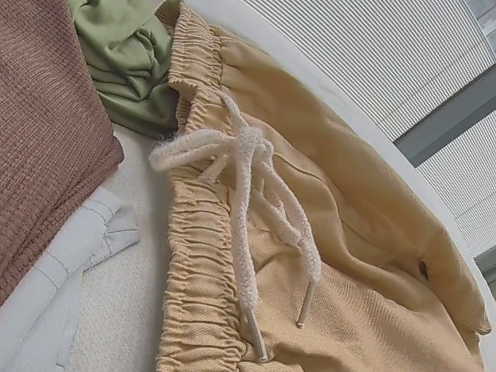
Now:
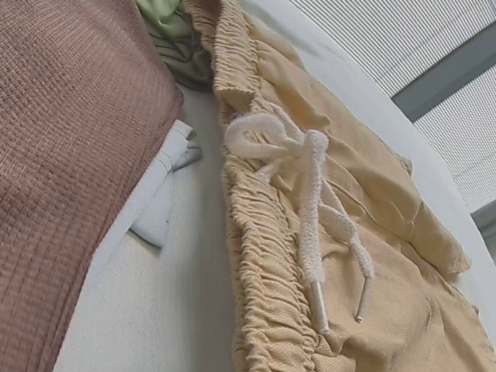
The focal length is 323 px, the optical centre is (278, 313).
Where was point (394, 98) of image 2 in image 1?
[395, 142]
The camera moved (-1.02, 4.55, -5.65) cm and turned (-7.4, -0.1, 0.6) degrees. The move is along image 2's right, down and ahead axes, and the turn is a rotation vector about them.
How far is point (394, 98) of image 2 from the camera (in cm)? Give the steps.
In image 1: (395, 142)
Lens distortion: too large to triangulate
Depth by eye ≈ 124.9 cm
